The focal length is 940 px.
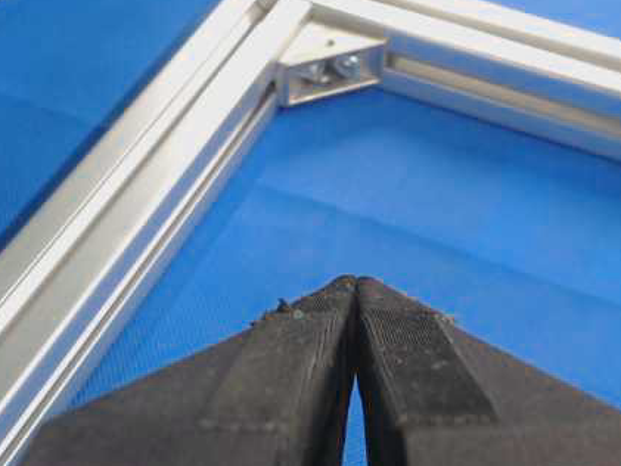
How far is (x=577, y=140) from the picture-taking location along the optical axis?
1.058 feet

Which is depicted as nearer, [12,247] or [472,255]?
[12,247]

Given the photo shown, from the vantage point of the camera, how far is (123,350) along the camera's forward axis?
10.42 inches

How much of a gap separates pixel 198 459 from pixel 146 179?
0.220m

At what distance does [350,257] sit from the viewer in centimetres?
29.0

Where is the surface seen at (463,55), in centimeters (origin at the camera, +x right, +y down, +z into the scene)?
(5.2, -6.1, 32.1)

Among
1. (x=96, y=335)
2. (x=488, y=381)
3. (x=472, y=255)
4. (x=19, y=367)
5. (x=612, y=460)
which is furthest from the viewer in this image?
(x=472, y=255)

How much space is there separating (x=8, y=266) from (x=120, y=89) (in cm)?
10.1

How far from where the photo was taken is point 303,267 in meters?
0.287

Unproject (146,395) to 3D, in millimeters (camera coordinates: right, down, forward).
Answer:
(-16, 16, 90)

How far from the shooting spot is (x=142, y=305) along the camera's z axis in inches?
10.83

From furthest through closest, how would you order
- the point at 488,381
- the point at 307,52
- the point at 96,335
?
the point at 307,52
the point at 96,335
the point at 488,381

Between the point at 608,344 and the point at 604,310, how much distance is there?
0.013 metres

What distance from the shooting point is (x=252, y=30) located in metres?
0.347

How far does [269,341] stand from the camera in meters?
0.112

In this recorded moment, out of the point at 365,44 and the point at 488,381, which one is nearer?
the point at 488,381

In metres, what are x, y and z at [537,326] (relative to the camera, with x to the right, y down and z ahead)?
(0.067, 0.028, 0.274)

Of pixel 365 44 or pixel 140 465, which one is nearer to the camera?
pixel 140 465

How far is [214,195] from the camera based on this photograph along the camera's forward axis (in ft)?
0.997

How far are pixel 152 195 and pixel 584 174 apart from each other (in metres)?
0.146

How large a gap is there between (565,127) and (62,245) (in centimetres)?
17.0

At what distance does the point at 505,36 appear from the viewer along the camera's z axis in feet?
1.087

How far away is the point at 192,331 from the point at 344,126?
0.330ft
